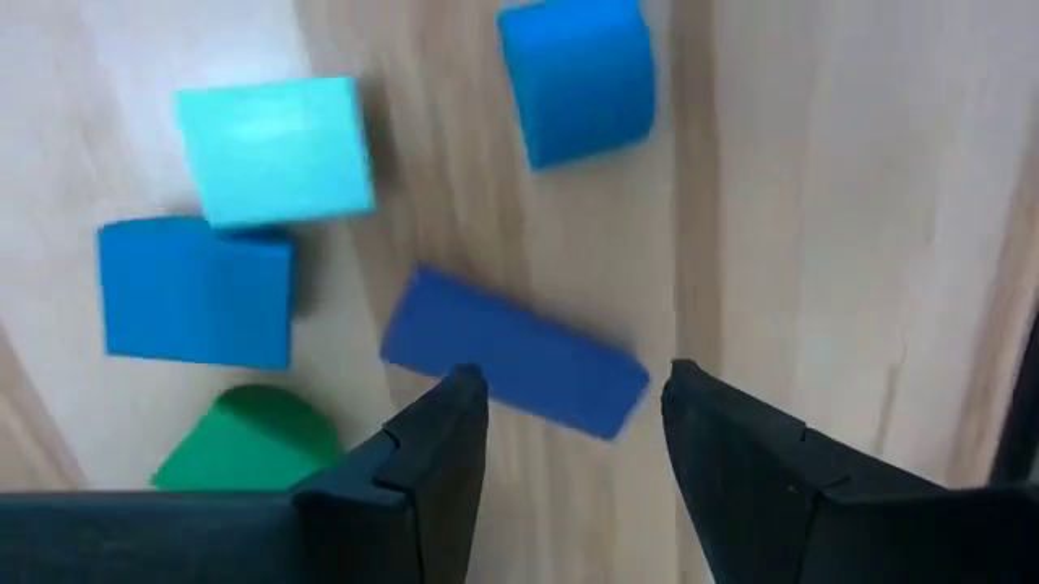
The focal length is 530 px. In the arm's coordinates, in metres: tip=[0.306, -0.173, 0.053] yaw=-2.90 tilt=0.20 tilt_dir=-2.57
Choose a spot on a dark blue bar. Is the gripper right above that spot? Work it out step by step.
Dark blue bar: pixel (510, 352)
Where the gripper would land: (535, 326)
Gap right in the image ≈ -0.007 m
Gap up in the image ≈ -0.008 m
Image right, in the arm's axes = (cos(yaw), sin(yaw)) = (cos(-2.90), sin(-2.90)) = (-0.971, -0.239)
Image up, in the arm's axes = (-sin(yaw), cos(yaw)) = (0.239, -0.971)
Move = gap right × image right + gap up × image up = -0.007 × (-0.971, -0.239) + (-0.008) × (0.239, -0.971) = (0.005, 0.009) m
Goal = tip + move = (0.306, -0.173) + (0.005, 0.009) = (0.311, -0.164) m
Length of the move = √(0.005² + 0.009²) = 0.010 m
Lined up (within 0.02 m)? 0.010 < 0.02, so yes
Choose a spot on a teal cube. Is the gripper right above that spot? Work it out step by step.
Teal cube: pixel (273, 150)
Where the gripper would land: (535, 326)
Gap right in the image ≈ -0.058 m
Gap up in the image ≈ 0.048 m
Image right, in the arm's axes = (cos(yaw), sin(yaw)) = (cos(-2.90), sin(-2.90)) = (-0.971, -0.239)
Image up, in the arm's axes = (-sin(yaw), cos(yaw)) = (0.239, -0.971)
Move = gap right × image right + gap up × image up = -0.058 × (-0.971, -0.239) + 0.048 × (0.239, -0.971) = (0.068, -0.033) m
Goal = tip + move = (0.306, -0.173) + (0.068, -0.033) = (0.374, -0.206) m
Length of the move = √(0.068² + (-0.033)²) = 0.076 m
Lined up (within 0.02 m)? 0.076 ≥ 0.02, so no
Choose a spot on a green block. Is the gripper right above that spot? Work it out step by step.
Green block: pixel (245, 442)
Where the gripper would land: (535, 326)
Gap right in the image ≈ -0.076 m
Gap up in the image ≈ -0.023 m
Image right, in the arm's axes = (cos(yaw), sin(yaw)) = (cos(-2.90), sin(-2.90)) = (-0.971, -0.239)
Image up, in the arm's axes = (-sin(yaw), cos(yaw)) = (0.239, -0.971)
Move = gap right × image right + gap up × image up = -0.076 × (-0.971, -0.239) + (-0.023) × (0.239, -0.971) = (0.068, 0.040) m
Goal = tip + move = (0.306, -0.173) + (0.068, 0.040) = (0.374, -0.133) m
Length of the move = √(0.068² + 0.040²) = 0.079 m
Lined up (within 0.02 m)? 0.079 ≥ 0.02, so no
